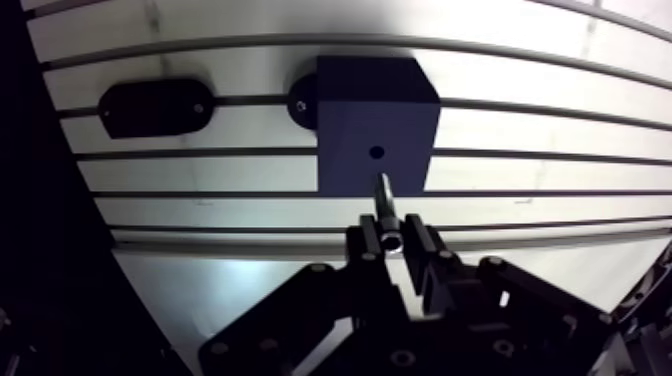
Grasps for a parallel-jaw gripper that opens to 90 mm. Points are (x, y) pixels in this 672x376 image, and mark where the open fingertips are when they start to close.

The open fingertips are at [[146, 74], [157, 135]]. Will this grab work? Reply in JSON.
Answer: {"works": true}

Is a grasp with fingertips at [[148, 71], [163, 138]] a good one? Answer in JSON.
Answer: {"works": true}

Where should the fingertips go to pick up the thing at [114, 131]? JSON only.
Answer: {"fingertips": [[141, 56], [164, 150]]}

